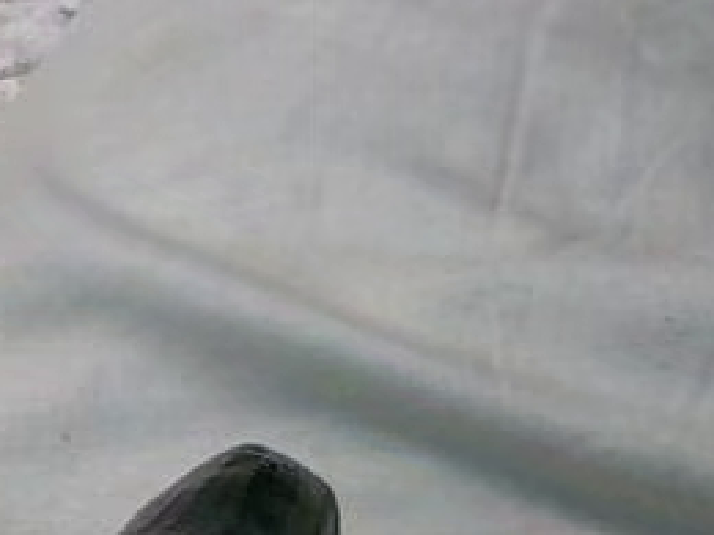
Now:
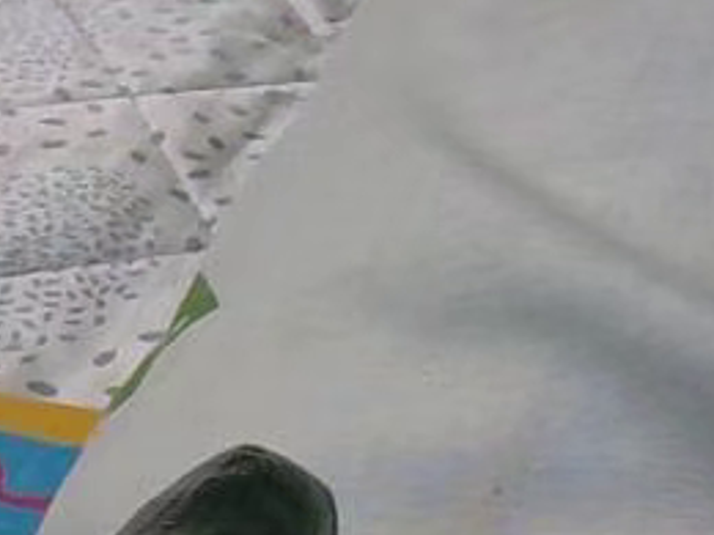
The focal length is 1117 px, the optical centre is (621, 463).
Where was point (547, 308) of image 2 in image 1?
[106, 297]
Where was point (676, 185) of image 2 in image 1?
[220, 193]
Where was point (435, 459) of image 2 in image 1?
[16, 423]
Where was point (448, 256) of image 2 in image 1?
[38, 271]
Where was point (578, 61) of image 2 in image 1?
[167, 110]
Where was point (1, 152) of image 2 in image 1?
out of view
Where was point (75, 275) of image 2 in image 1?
out of view
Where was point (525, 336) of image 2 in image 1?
[89, 320]
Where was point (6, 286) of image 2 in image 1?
out of view
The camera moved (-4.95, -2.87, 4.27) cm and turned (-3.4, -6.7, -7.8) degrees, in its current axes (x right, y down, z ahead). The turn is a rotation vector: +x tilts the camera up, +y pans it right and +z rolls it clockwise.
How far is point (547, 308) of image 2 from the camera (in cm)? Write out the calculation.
Same point in image 1: (106, 297)
Lens distortion: small
With the camera's turn undone = (106, 297) rotated by (3.4, 6.7, 7.8) degrees = (282, 180)
Shift in x = 282 − 547 = -265 px
Pixels from centre = 282 − 621 = -339 px
Depth = (focal length × move right − pixels from centre × move ahead) / shift = (1117 × (-4.95) − (-339) × 4.27) / (-265) = (-5529.15 − (-1447.53)) / (-265) = -4081.62 / (-265) = 15.4 cm
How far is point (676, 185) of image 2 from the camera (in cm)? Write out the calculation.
Same point in image 1: (220, 193)
Lens distortion: small
With the camera's turn undone = (220, 193) rotated by (3.4, 6.7, 7.8) degrees = (400, 89)
Shift in x = 400 − 676 = -276 px
Pixels from centre = 400 − 621 = -221 px
Depth = (focal length × move right − pixels from centre × move ahead) / shift = (1117 × (-4.95) − (-221) × 4.27) / (-276) = (-5529.15 − (-943.67)) / (-276) = -4585.48 / (-276) = 16.6 cm
